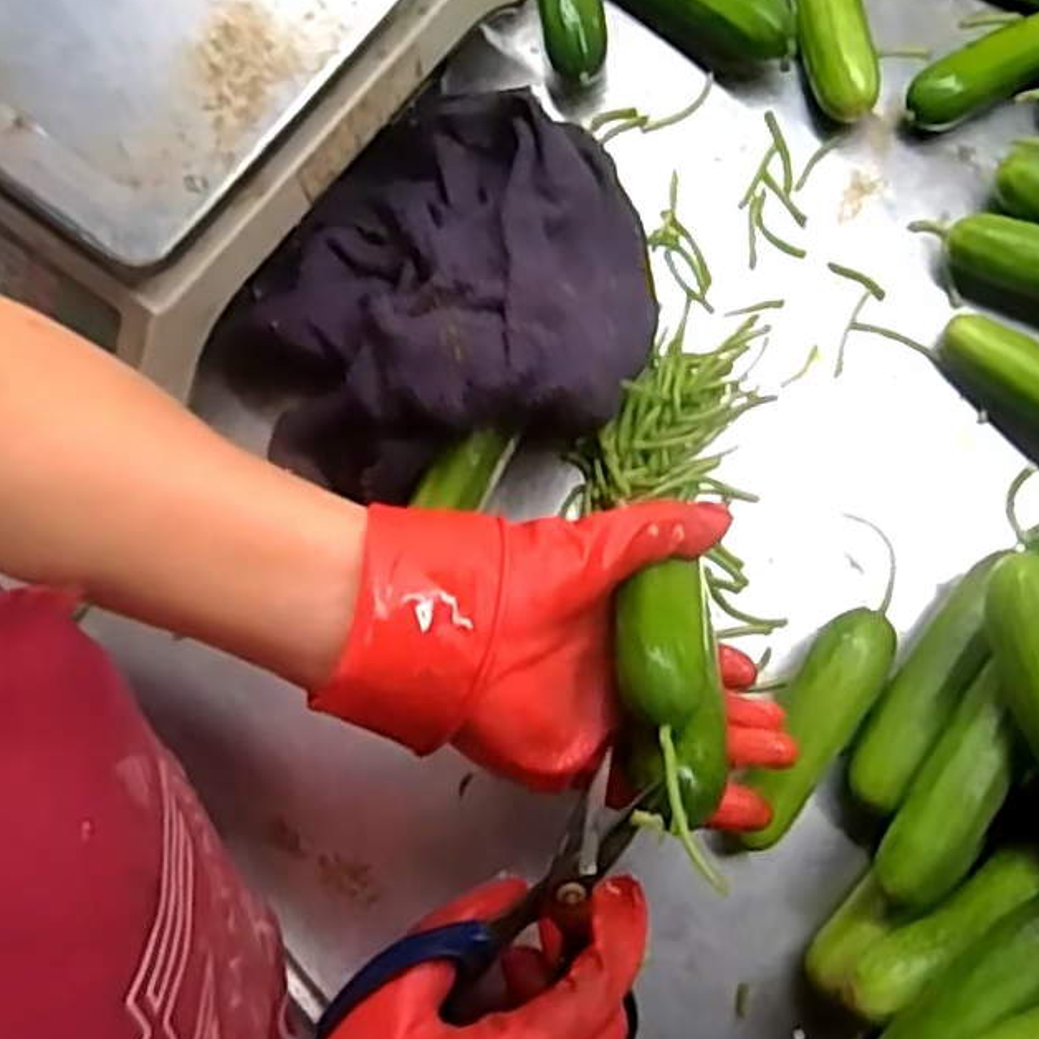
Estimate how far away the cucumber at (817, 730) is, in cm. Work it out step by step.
Edges: (887, 620), (737, 847)
Real size ≈ 11.6 cm
Size in pixels = √((887 - 737)² + (847 - 620)²) = 272 px
Focal length ≈ 1030 px
Depth = focal length × real size / size in pixels = 1030 × 11.6 / 272 = 43.9 cm
